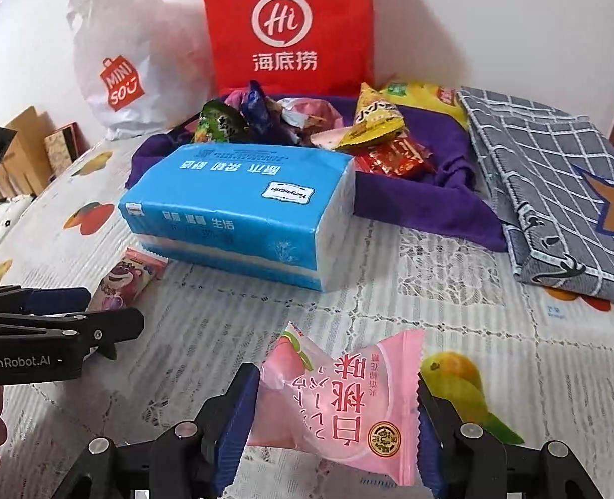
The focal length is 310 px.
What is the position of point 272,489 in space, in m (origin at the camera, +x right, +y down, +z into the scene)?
(-0.018, 0.107, 0.108)

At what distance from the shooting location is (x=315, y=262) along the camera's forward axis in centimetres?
17.2

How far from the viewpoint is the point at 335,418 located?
0.09m

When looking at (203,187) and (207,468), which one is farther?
(203,187)

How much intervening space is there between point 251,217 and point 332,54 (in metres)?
0.31

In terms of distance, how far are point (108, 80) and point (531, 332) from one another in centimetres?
64.8

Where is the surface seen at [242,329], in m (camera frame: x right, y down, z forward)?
(-0.040, 0.047, 0.179)

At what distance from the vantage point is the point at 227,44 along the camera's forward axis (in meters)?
0.37

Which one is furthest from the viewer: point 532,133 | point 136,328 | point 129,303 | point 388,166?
point 532,133

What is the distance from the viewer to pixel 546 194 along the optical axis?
22.1cm

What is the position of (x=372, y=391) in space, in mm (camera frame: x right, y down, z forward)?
(21, 45, 90)

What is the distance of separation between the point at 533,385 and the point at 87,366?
28.5 centimetres

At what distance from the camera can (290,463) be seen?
11.7 centimetres

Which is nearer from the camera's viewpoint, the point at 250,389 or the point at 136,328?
the point at 250,389

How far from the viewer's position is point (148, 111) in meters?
0.43

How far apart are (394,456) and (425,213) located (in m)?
0.18

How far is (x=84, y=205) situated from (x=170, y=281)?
22.7 centimetres

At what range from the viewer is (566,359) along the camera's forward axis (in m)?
0.14

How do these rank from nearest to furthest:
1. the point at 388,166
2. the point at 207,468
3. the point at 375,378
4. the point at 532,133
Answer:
the point at 207,468, the point at 375,378, the point at 388,166, the point at 532,133

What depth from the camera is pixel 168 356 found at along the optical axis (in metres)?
0.17

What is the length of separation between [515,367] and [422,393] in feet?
0.35

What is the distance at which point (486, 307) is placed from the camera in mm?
176

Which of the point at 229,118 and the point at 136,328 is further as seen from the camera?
the point at 229,118
